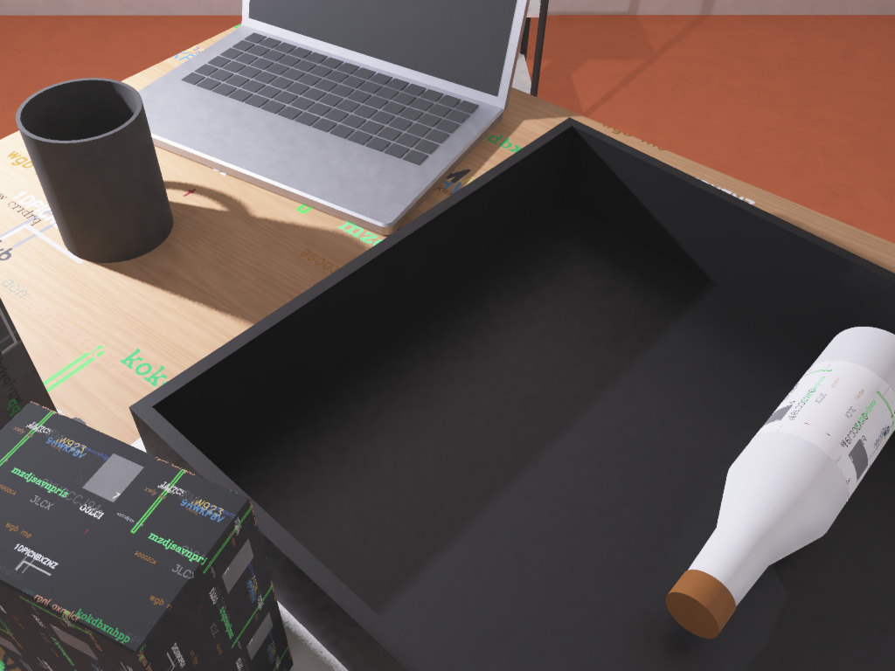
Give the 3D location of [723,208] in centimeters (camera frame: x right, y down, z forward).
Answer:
(19.7, -9.1, 59.5)

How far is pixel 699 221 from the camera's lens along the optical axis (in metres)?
0.615

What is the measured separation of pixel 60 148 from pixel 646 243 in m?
0.433

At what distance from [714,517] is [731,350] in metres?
0.142

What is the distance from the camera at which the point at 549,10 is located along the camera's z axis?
275.0 cm

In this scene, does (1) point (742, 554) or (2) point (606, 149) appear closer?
(1) point (742, 554)

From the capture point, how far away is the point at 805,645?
0.444 metres

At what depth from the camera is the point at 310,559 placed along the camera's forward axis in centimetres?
39.0

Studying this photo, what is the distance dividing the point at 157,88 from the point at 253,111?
0.333 ft

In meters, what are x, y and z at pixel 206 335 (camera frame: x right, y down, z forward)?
(-0.170, 0.000, 0.588)

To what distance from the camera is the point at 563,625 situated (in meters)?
0.447

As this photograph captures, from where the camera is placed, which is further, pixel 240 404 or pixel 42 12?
pixel 42 12

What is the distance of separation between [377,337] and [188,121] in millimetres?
313

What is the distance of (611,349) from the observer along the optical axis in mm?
586

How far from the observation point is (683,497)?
505 mm

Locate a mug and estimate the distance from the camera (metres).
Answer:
(100, 172), 0.580 metres

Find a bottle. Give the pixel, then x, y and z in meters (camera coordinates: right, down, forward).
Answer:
[794,475], at (0.186, 0.075, 0.447)

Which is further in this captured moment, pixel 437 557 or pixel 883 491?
pixel 883 491

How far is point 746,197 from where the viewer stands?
0.719 metres
